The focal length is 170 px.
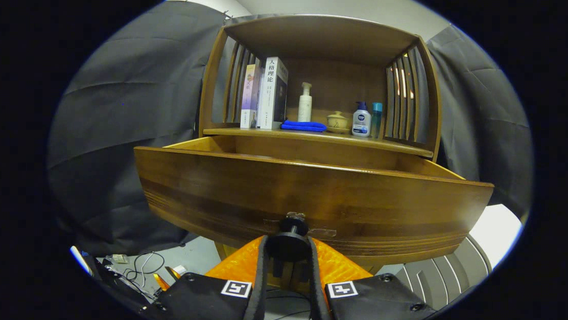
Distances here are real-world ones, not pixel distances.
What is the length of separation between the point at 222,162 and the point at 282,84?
0.462 m

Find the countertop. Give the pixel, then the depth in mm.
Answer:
[400,145], 288 mm

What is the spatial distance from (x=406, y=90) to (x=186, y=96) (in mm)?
1033

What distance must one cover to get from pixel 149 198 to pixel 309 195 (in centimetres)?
26.7

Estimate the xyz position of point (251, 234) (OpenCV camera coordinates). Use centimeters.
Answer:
(-4.0, 9.9, 17.4)

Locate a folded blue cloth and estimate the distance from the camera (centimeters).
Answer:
(303, 126), 49.3 centimeters

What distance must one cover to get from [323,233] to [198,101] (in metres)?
1.008

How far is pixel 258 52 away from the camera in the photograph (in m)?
0.538

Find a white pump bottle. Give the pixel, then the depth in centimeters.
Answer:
(305,103), 53.6 centimeters

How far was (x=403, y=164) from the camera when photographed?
33.9 centimetres

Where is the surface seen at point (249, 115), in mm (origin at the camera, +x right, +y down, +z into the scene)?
(-104, -151, 475)

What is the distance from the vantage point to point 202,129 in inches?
14.63

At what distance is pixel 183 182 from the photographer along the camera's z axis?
18.0 cm

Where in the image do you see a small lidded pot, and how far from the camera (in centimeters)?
(337, 120), 50.8 centimeters

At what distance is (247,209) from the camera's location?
16.6 cm

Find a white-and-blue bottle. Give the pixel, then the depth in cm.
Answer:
[361, 119], 50.5 cm

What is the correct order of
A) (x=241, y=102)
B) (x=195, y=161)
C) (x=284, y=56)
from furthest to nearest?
(x=284, y=56) → (x=241, y=102) → (x=195, y=161)

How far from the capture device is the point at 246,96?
463 millimetres

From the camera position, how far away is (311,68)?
59.8cm

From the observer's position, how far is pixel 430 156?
248 mm

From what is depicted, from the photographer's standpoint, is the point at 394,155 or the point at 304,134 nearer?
the point at 304,134

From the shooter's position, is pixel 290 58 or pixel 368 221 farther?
pixel 290 58
